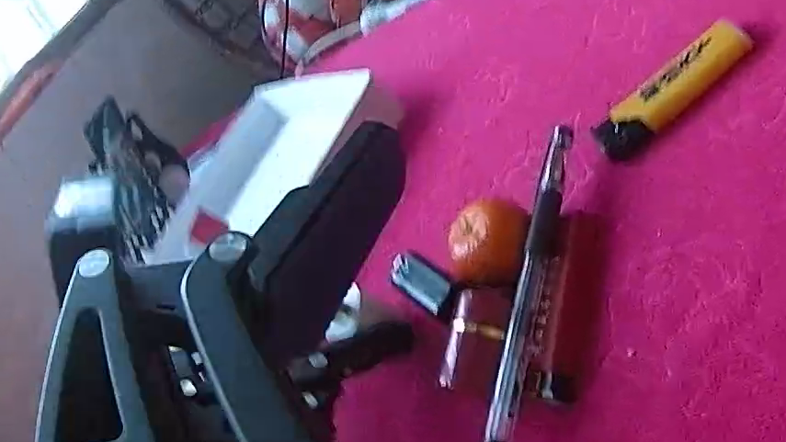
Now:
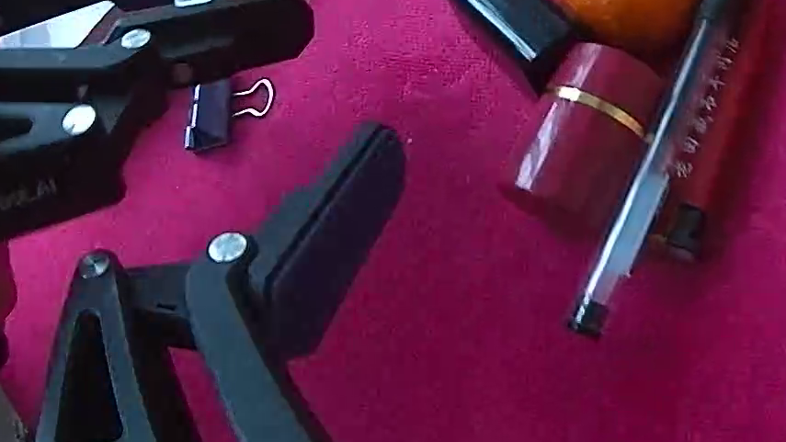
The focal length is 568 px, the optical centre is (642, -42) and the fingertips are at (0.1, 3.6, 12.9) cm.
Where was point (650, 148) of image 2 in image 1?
[505, 343]
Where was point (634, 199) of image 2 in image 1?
[502, 376]
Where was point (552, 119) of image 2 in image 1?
[452, 344]
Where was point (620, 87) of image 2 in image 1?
[487, 313]
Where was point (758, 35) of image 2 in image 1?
[573, 246]
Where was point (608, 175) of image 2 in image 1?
[489, 365]
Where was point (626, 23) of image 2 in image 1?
[484, 274]
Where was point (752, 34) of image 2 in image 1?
[568, 248]
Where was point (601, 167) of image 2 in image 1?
[491, 362]
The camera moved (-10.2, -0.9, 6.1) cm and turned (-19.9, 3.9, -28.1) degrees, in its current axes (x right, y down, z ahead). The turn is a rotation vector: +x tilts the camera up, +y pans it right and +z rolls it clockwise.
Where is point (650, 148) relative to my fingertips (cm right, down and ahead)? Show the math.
Same point in image 1: (505, 343)
Lens distortion: too large to triangulate
Estimated depth ≈ 12.4 cm
Right of the camera ≈ 0.2 cm
Down from the camera ≈ 4.3 cm
Offset = (right, down, depth) − fingertips = (0.2, 4.3, 12.4) − (0.1, 3.6, 12.9) = (0.1, 0.7, -0.5) cm
Between the fingers? yes
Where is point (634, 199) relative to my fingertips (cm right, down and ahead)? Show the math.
Same point in image 1: (502, 376)
Lens distortion: too large to triangulate
Estimated depth ≈ 11.5 cm
Right of the camera ≈ -0.2 cm
Down from the camera ≈ 5.2 cm
Offset = (right, down, depth) − fingertips = (-0.2, 5.2, 11.5) − (0.1, 3.6, 12.9) = (-0.3, 1.6, -1.4) cm
Between the fingers? maybe
